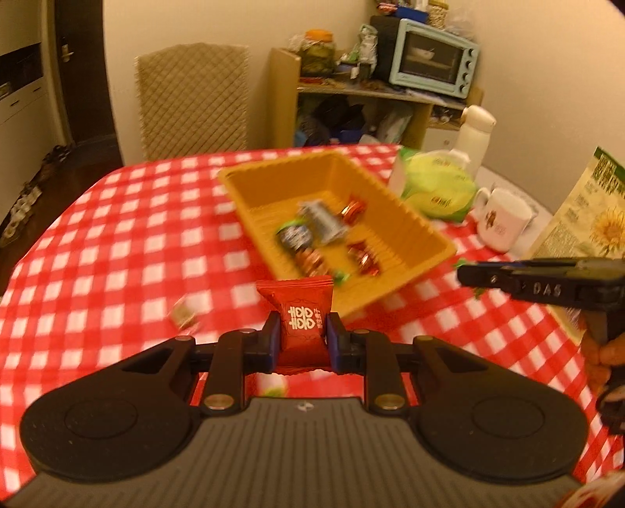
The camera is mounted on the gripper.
Operator: Estimate the camera's range to the surface at (459, 367).
[A] 3.1 in
[B] 1.6 in
Robot: [A] 3.1 in
Operator: Tell me the distance from the camera to the surface at (390, 63).
[A] 67.6 in
[B] 119.0 in
[C] 38.5 in
Robot: [C] 38.5 in
Operator: Quick one: depth of the surface at (330, 184)?
[A] 19.3 in
[B] 10.7 in
Robot: [A] 19.3 in
